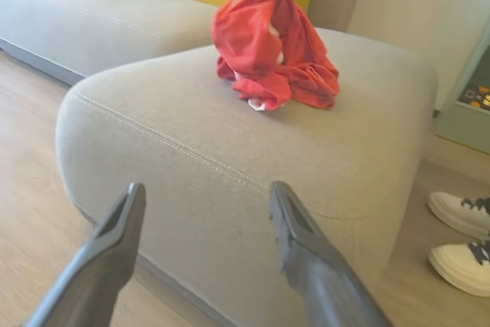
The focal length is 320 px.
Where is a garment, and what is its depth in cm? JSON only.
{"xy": [278, 67], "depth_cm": 47.5}
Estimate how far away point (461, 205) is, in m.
0.907
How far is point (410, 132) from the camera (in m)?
0.547
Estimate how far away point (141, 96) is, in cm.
50.3
